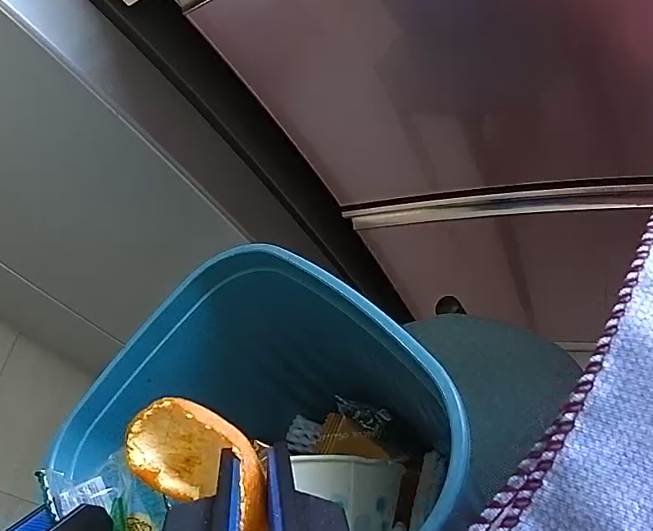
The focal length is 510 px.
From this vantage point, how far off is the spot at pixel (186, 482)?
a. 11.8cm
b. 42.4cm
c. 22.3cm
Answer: a
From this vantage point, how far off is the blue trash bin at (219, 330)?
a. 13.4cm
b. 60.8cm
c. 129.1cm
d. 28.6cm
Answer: d
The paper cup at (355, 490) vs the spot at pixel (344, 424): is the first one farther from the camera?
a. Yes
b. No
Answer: b
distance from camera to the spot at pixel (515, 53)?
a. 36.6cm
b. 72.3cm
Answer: a
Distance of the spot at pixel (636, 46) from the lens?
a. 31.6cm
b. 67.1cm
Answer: a
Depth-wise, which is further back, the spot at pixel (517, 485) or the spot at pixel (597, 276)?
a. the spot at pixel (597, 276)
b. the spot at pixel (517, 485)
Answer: a
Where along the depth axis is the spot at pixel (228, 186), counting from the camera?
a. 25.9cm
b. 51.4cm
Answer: b
